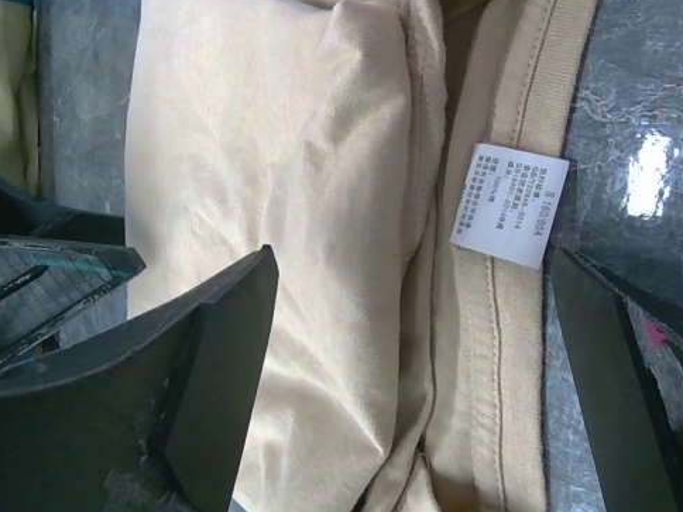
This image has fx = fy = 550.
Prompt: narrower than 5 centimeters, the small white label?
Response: yes

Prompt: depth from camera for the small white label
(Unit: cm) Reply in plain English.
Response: Close to 15.3 centimeters.

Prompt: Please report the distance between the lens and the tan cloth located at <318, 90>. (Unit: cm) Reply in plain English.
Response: Its depth is about 16.4 centimeters.

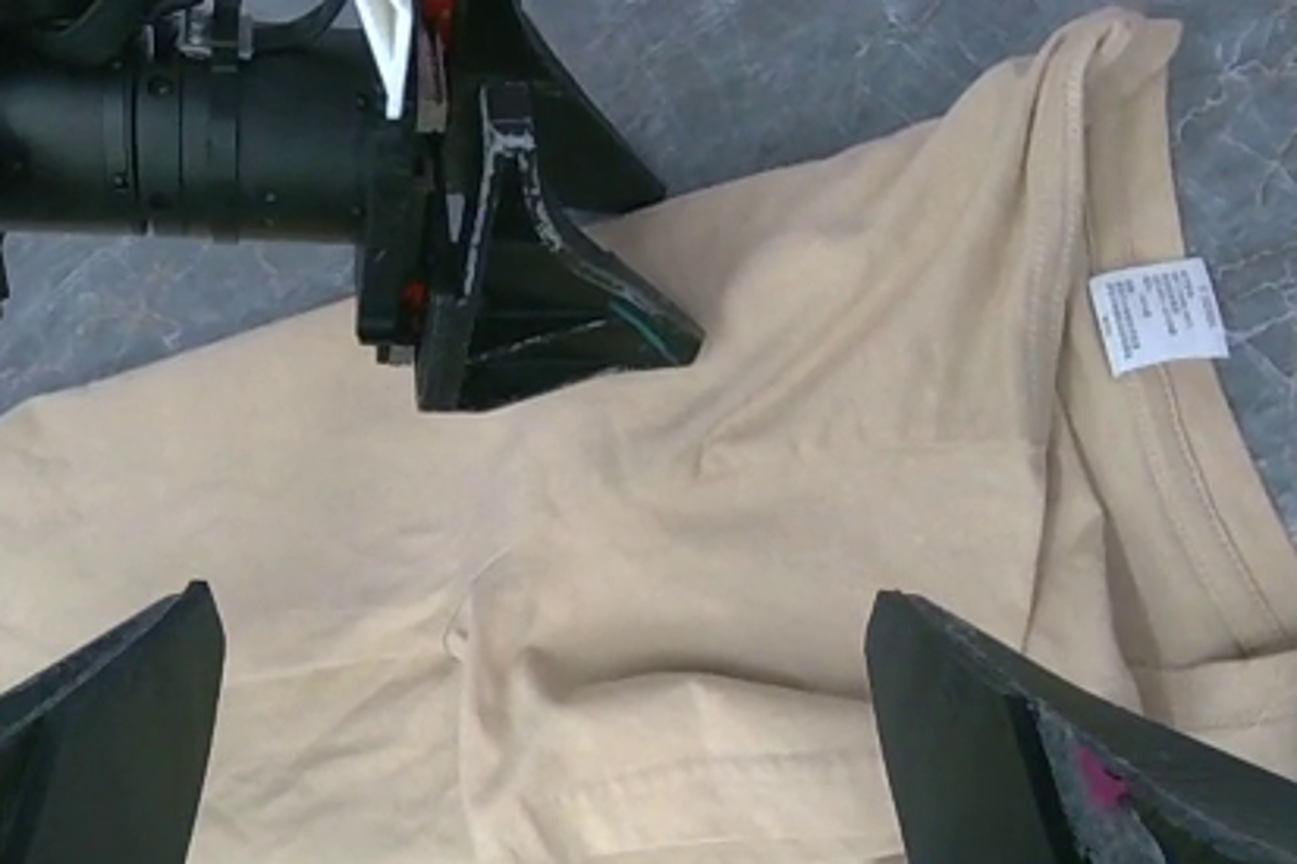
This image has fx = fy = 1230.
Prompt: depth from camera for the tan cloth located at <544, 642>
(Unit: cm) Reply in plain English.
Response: Close to 39.7 centimeters.

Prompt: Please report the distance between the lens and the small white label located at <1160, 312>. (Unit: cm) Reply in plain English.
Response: Its depth is about 33.2 centimeters.

